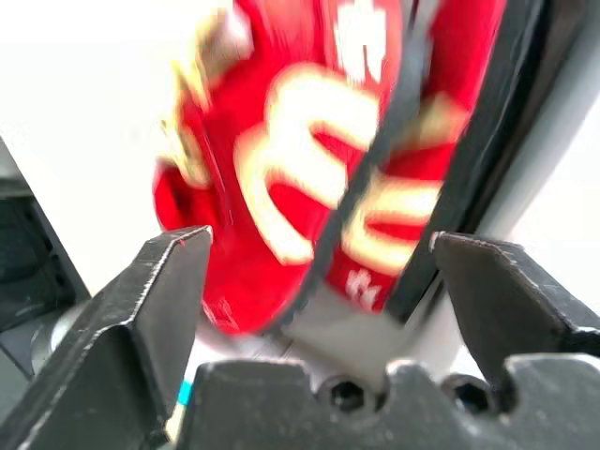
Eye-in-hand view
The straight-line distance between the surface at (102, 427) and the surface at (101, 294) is 2.1 centimeters.
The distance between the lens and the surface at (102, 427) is 5.6 centimeters.
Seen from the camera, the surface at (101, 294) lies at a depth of 6.4 centimeters.
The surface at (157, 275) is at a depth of 6.8 centimeters.
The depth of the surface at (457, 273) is 9.4 centimeters.
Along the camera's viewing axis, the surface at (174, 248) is 7.6 centimeters out.
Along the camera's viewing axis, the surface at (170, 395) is 7.0 centimeters out.
